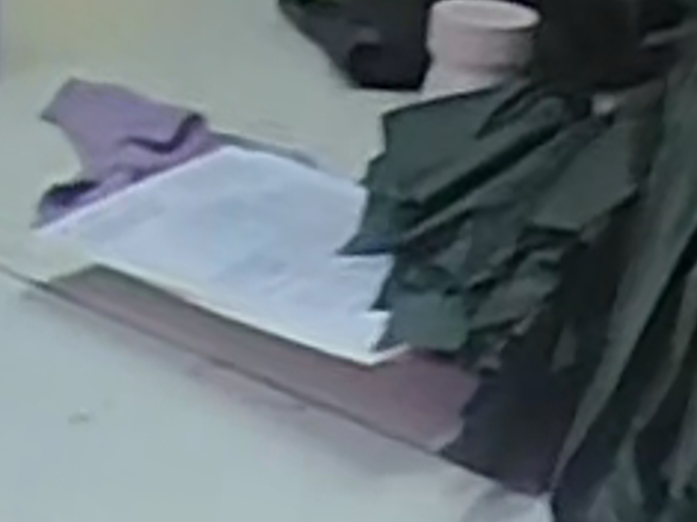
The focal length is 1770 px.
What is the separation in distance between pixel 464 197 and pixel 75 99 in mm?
457

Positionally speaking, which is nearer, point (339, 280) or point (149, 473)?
point (149, 473)

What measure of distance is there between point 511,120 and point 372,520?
0.31 meters

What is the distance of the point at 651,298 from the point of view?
3.263 feet

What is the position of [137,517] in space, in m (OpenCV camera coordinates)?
(-0.103, 0.126, 0.866)

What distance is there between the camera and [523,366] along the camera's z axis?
2.963 ft

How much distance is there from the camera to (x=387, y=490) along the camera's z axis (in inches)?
36.12

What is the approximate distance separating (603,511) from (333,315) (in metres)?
0.18

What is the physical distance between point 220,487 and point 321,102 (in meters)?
0.82

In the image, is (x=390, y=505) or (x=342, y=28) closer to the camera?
(x=390, y=505)

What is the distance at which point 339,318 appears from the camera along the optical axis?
0.96 m

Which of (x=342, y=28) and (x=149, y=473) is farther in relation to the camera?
(x=342, y=28)

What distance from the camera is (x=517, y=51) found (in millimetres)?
1142

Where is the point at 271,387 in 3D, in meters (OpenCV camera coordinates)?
(-0.043, 0.071, 0.995)

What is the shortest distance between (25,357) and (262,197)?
0.20 metres

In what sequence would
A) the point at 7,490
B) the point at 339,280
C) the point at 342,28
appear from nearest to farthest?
the point at 7,490 → the point at 339,280 → the point at 342,28

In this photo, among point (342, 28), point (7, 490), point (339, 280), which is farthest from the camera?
point (342, 28)

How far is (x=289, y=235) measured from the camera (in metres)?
1.07

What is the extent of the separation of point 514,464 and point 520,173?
18.7 centimetres

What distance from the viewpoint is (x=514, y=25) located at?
1135mm

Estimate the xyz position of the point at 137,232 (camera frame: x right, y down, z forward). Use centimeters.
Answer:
(-12.9, -1.7, 107.7)

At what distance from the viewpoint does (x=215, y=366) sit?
1.02m

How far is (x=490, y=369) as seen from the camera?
0.91 metres
